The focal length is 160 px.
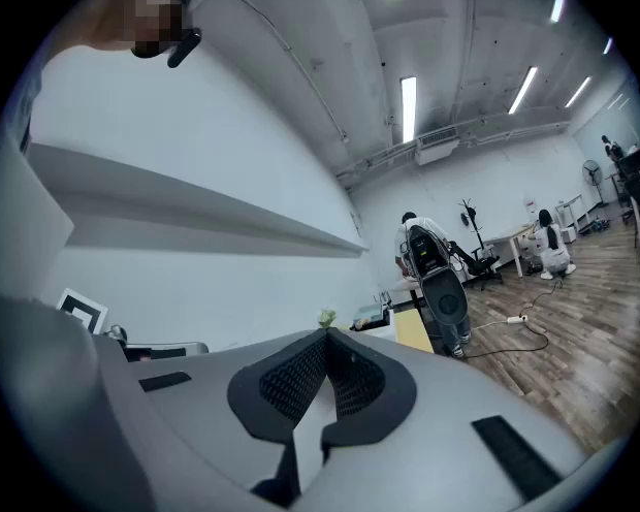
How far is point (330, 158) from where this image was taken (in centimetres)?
240.7

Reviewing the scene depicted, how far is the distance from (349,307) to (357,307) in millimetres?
267

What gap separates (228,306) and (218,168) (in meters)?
0.488

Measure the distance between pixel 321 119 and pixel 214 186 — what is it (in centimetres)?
200.5

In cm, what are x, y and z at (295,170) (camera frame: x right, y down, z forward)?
(-19.0, -65.6, 110.7)

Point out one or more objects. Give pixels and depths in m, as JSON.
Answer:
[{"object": "table", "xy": [412, 327], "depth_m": 0.683}]

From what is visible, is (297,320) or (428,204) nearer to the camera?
(297,320)

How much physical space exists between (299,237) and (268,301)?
0.569 meters

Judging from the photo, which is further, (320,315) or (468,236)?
(468,236)

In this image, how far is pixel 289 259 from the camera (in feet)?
3.078

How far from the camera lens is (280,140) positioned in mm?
1045

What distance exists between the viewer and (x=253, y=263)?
682 mm

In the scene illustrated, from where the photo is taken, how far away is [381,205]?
3285 mm

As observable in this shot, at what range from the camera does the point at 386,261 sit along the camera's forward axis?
10.445 feet

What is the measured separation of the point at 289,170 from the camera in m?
1.007

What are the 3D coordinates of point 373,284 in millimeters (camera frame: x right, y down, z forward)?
(1022, 551, 2889)

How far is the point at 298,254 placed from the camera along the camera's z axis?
1055 mm
